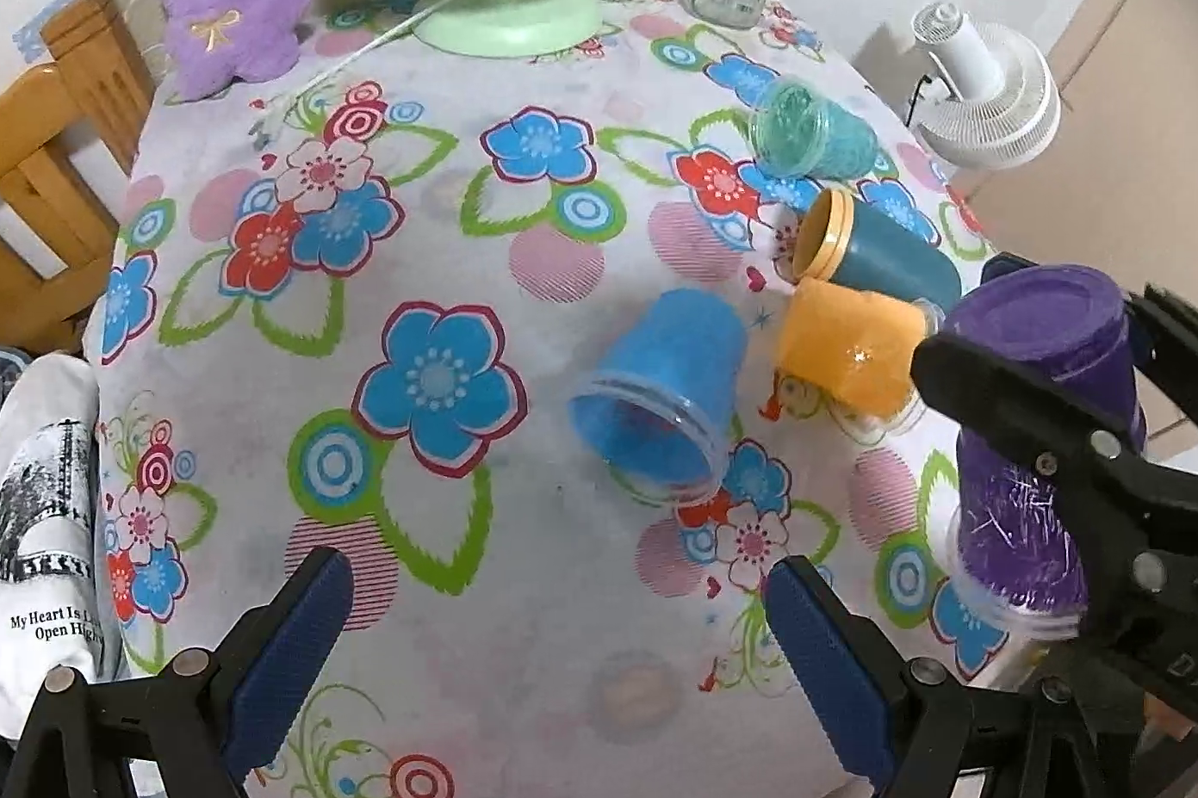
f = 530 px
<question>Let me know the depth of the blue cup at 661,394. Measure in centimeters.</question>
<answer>19.1 centimeters</answer>
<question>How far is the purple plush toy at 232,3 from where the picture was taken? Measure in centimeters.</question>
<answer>27.0 centimeters</answer>
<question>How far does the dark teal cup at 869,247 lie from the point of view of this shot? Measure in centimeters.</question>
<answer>25.6 centimeters</answer>
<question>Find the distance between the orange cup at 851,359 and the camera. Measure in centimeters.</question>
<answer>23.6 centimeters</answer>
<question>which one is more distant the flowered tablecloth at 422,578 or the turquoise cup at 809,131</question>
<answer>the turquoise cup</answer>
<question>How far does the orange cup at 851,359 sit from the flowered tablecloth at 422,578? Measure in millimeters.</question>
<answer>234 millimeters</answer>
